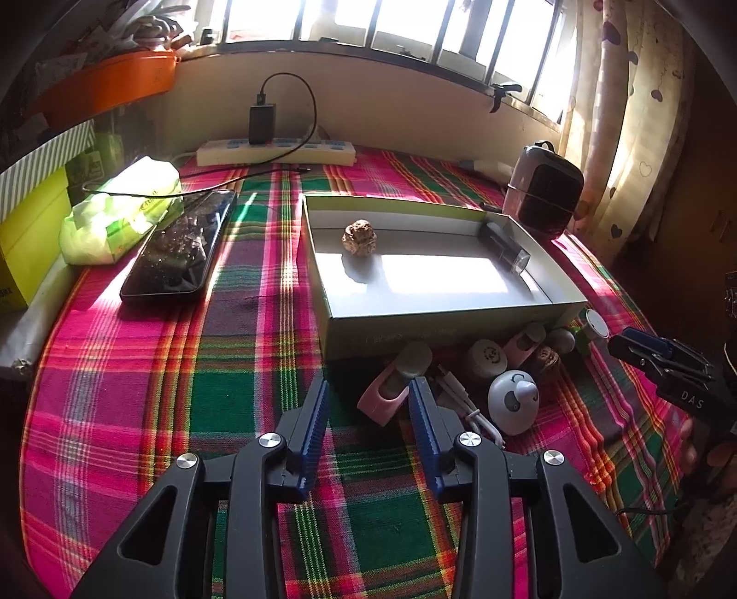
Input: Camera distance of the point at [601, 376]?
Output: roughly 19.8 cm
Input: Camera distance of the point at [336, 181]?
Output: roughly 34.1 cm
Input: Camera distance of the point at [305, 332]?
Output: roughly 17.4 cm
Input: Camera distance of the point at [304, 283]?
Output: roughly 20.3 cm
